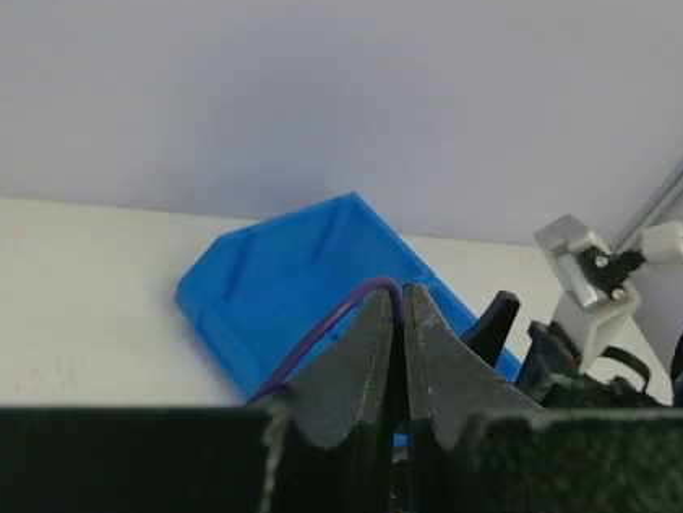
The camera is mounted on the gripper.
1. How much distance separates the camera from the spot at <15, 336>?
about 64.2 cm
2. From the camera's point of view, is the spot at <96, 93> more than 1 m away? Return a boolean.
false
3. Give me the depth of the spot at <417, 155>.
about 83.6 cm
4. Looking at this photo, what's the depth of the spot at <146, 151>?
about 74.1 cm
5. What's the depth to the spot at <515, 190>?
about 93.4 cm
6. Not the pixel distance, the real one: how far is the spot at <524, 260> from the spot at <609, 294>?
about 72.7 cm
